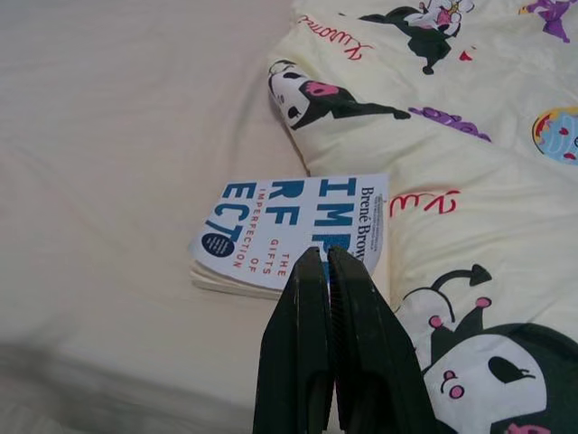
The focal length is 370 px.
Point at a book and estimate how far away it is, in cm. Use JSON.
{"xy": [262, 225], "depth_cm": 39.6}
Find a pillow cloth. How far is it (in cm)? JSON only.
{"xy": [482, 208], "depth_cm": 34.3}
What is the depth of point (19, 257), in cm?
38.9
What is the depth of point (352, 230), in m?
0.363
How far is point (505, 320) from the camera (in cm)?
27.8
